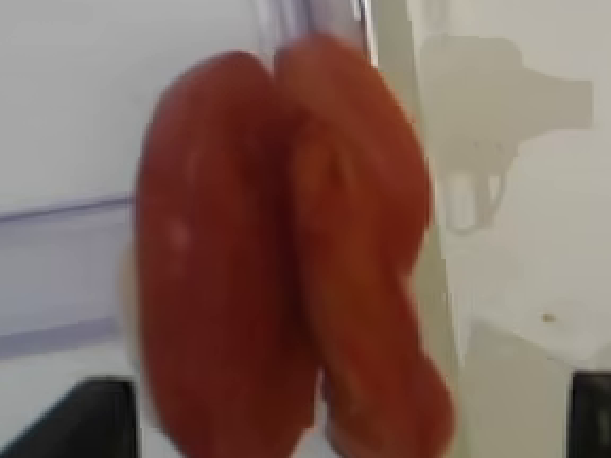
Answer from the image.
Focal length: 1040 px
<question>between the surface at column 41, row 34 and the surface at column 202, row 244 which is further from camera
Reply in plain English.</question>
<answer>As for the surface at column 41, row 34 and the surface at column 202, row 244, the farther away is the surface at column 41, row 34.</answer>
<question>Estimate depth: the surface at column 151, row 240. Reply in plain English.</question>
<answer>The distance between the camera and the surface at column 151, row 240 comes out to 17.9 cm.</answer>
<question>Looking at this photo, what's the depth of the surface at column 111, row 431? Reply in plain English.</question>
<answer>The surface at column 111, row 431 sits 11.1 cm from the camera.</answer>
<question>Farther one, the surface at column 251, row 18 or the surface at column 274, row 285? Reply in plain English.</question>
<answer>Of the pair the surface at column 251, row 18 and the surface at column 274, row 285, the one farther out is the surface at column 251, row 18.</answer>
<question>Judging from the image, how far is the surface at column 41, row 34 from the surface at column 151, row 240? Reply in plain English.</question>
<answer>distance from the surface at column 41, row 34 to the surface at column 151, row 240 is roughly 7.8 cm</answer>
